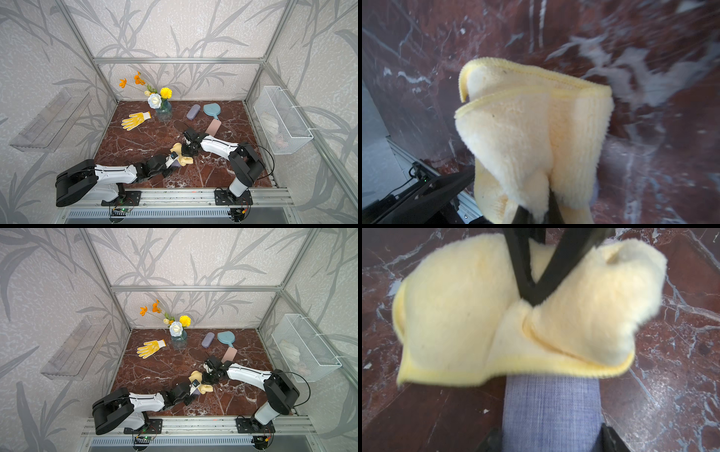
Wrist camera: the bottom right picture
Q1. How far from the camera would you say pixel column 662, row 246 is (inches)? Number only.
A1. 6.9

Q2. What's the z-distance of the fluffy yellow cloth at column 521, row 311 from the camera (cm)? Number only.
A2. 9.8

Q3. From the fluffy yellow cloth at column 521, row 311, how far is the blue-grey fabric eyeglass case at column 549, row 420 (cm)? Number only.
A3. 5.9

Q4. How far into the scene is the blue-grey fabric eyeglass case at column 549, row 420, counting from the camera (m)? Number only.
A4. 0.085

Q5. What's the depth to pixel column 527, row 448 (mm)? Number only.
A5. 84

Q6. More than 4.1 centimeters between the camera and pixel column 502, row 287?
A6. yes

